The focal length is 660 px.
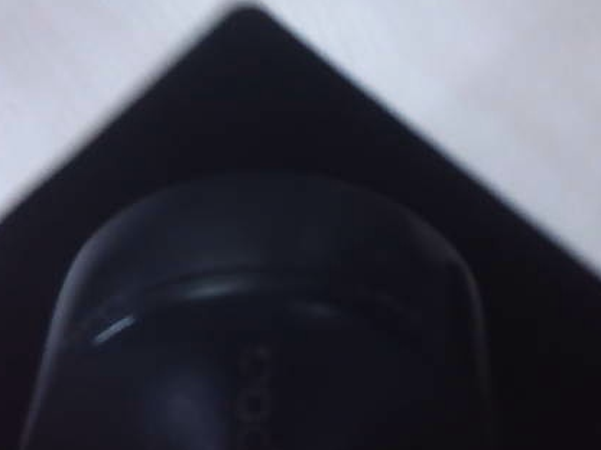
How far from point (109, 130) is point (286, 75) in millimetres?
61

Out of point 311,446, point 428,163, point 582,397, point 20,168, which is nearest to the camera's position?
point 311,446

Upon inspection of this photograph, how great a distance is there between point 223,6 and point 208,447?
18.0 centimetres

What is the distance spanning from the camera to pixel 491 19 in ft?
0.646

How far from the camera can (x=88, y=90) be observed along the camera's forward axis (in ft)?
0.736

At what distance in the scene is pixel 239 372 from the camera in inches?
2.86

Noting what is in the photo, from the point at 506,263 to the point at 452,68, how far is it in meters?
0.062

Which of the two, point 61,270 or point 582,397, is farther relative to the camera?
point 61,270

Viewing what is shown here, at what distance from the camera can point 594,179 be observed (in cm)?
17.6

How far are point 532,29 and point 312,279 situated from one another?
150mm

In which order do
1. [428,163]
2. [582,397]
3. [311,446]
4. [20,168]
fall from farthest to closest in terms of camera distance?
[20,168]
[428,163]
[582,397]
[311,446]

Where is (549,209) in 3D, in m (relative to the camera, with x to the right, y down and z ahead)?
(0.068, -0.004, 0.176)

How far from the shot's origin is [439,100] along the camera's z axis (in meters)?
0.193

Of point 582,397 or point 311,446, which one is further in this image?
point 582,397

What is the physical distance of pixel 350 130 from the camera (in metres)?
0.196

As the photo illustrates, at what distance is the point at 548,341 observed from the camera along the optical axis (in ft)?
0.543

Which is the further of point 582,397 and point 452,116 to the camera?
point 452,116

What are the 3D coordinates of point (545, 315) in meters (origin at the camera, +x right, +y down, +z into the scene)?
(0.063, 0.023, 0.168)

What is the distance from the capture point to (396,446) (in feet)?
0.245

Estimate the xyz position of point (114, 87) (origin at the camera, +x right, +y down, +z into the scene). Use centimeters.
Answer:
(-6.2, -4.6, 22.2)

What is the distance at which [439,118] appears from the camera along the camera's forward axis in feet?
0.628

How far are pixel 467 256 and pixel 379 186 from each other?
0.032 m
